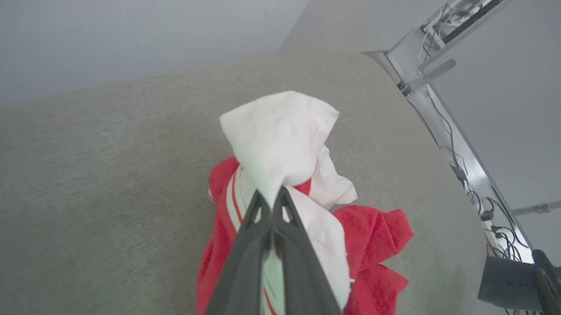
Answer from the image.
What's the z-distance of pixel (x=160, y=192) from the camera, in metres? No need to be exact. Digits only.
0.19
What is the Euclidean distance between pixel (x=228, y=91) and pixel (x=414, y=197), in metres? No need to be exact. Digits only.
0.32
How much further away from here is pixel (x=348, y=69) than pixel (x=228, y=91), in metres? No need to be exact. Digits only.
0.16
